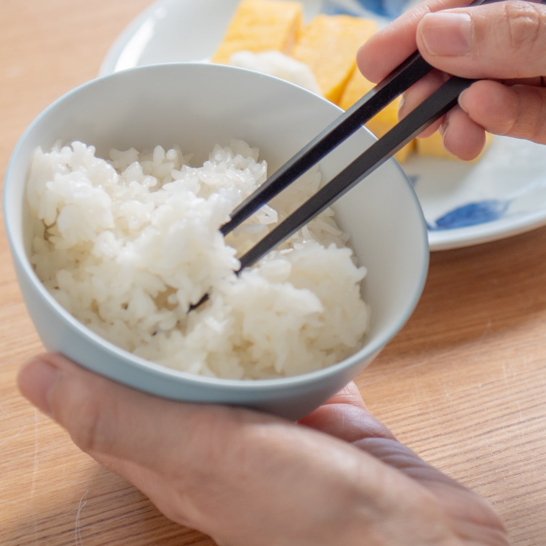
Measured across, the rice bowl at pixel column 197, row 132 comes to 12.1 centimeters.
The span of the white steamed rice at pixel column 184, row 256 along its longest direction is 9.8 centimeters.
